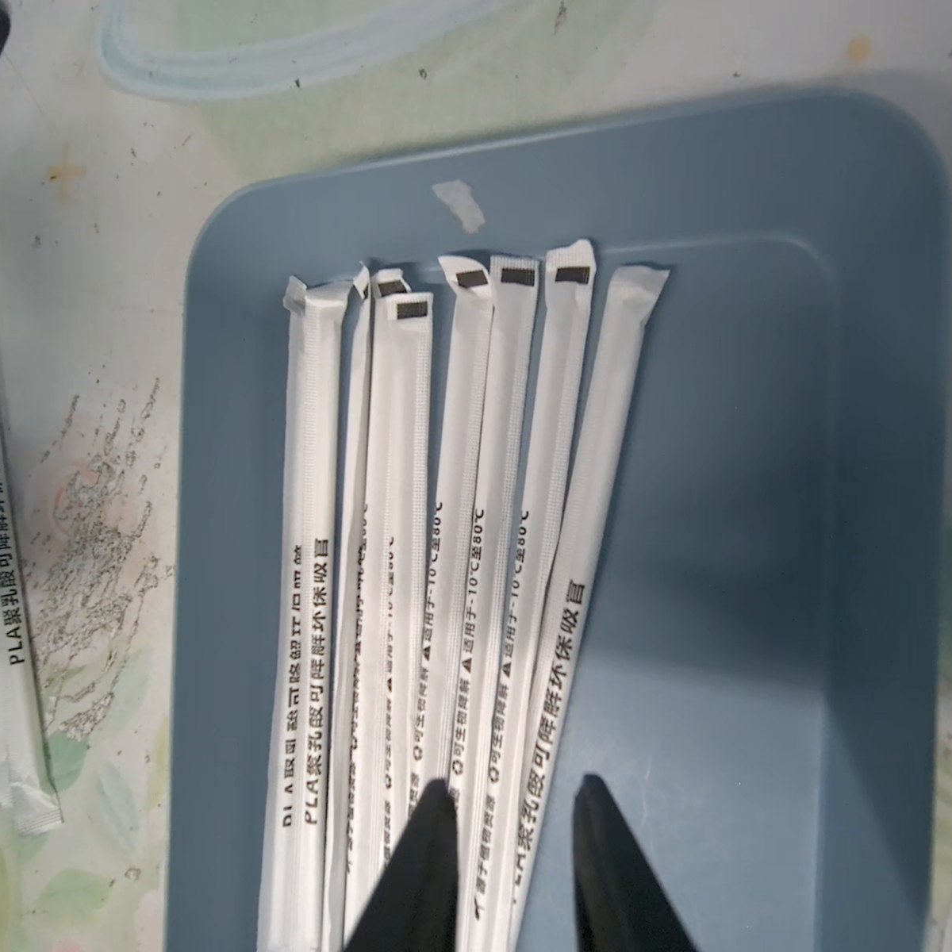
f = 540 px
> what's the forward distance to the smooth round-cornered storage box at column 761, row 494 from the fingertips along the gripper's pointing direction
~6.8 cm
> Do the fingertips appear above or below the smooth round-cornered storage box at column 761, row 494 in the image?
Below
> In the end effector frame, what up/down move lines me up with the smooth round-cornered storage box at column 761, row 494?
Up 2.1 cm
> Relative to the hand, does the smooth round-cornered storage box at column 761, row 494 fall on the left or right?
Right
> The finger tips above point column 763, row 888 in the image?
Yes
